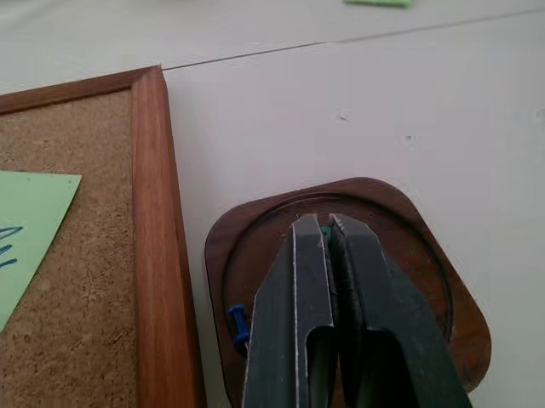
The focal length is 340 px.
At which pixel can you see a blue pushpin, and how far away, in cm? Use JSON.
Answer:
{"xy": [238, 323], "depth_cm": 11.4}

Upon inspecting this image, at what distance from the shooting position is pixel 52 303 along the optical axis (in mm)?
124

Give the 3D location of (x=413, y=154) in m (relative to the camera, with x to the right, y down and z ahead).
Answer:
(0.076, -0.026, 0.176)

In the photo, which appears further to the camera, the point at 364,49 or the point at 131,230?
the point at 364,49

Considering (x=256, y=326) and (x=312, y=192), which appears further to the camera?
(x=312, y=192)

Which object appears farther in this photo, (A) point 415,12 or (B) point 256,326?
(A) point 415,12

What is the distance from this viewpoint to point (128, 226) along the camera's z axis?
14.4cm

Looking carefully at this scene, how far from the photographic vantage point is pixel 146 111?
0.18 metres

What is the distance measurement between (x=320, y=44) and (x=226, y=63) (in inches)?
2.76

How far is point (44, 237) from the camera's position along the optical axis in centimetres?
14.1

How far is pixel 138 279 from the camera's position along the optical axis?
0.414 feet

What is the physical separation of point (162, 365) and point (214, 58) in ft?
0.66

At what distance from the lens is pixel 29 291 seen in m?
0.13

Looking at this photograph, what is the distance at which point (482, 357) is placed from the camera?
0.359 feet

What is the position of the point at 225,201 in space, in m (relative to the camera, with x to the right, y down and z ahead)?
(-0.021, -0.001, 0.158)

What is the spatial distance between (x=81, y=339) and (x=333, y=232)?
0.10 m

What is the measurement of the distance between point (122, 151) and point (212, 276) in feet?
0.29

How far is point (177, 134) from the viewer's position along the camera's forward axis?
187 mm

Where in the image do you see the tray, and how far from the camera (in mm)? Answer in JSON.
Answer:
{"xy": [425, 256], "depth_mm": 130}
